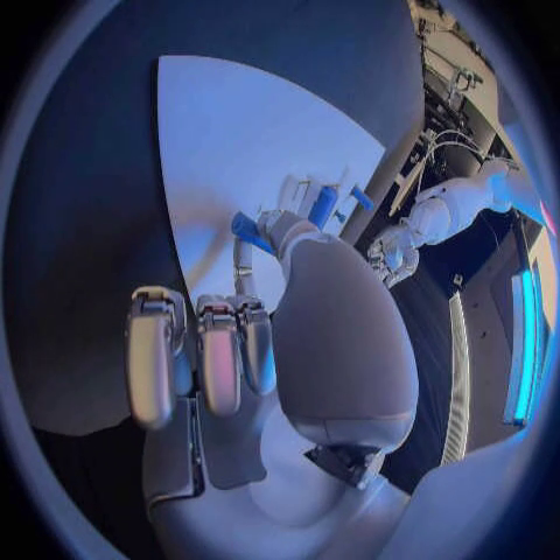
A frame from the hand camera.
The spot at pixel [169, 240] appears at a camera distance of 0.103 meters.
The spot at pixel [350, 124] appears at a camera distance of 0.146 meters.
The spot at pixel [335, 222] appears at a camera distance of 0.326 meters.
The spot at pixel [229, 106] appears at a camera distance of 0.070 meters.
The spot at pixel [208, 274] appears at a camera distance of 0.158 meters.
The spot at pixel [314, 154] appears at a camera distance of 0.147 meters.
